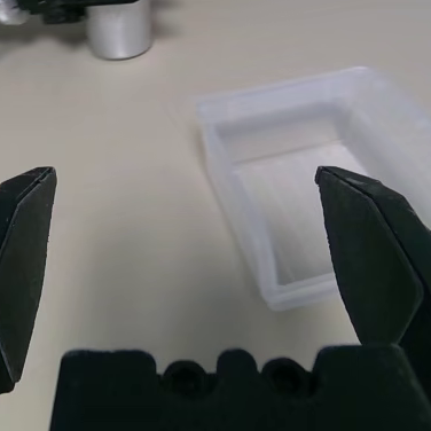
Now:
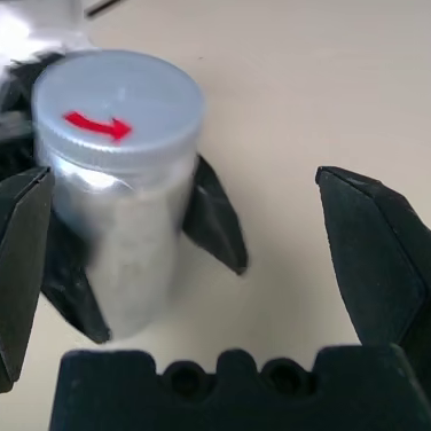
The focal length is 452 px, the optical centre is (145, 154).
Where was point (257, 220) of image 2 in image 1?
[241, 40]
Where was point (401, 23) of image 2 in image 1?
out of view
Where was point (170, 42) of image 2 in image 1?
out of view
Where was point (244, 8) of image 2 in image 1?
out of view
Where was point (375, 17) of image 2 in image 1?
out of view
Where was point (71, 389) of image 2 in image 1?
on the gripper
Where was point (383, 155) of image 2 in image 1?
out of view
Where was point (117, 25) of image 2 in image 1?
out of view
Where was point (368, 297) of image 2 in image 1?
on the gripper
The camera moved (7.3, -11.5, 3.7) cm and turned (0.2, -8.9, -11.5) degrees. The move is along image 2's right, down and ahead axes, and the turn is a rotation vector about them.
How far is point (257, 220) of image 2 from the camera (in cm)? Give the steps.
Match in image 1: (241, 40)
Lens distortion: small
With the camera's turn undone = (241, 40) rotated by (-0.2, 8.9, 11.5) degrees = (339, 66)
Parallax in y = 66 − 220 = -154 px
Pixels from centre = 66 − 154 = -88 px
Depth = (focal length × move down − pixels from centre × move ahead) ÷ parallax = (452 × (-11.5) − (-88) × 3.7) ÷ (-154) = (-5198 − (-325.6)) ÷ (-154) = -4872.4 ÷ (-154) = 31.6 cm
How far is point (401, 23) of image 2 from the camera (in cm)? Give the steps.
Match in image 1: out of view, so can't triangulate
Depth ≈ 53.9 cm
